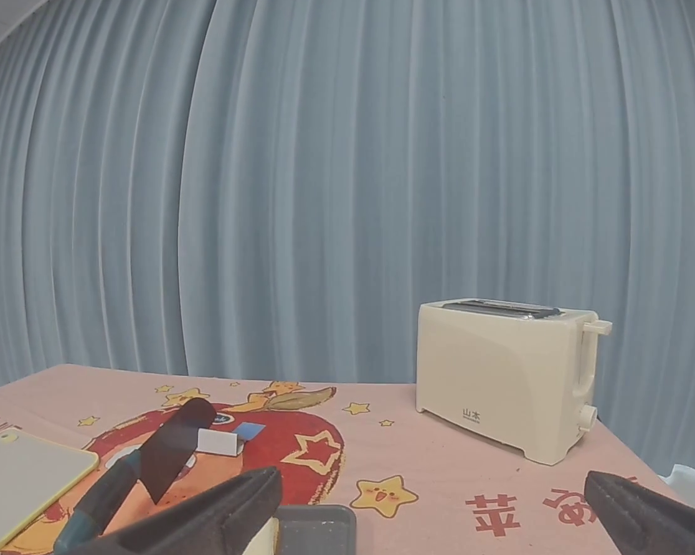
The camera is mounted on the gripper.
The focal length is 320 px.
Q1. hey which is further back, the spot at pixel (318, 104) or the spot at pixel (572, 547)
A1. The spot at pixel (318, 104).

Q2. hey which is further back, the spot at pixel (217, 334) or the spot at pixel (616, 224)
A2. The spot at pixel (217, 334).

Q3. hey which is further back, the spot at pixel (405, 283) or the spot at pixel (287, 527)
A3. The spot at pixel (405, 283).

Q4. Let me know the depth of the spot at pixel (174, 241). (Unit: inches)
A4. 46.2 inches.

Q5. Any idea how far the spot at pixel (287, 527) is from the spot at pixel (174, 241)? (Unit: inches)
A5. 45.6 inches.

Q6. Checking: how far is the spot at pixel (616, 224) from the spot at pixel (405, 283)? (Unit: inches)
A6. 29.6 inches.

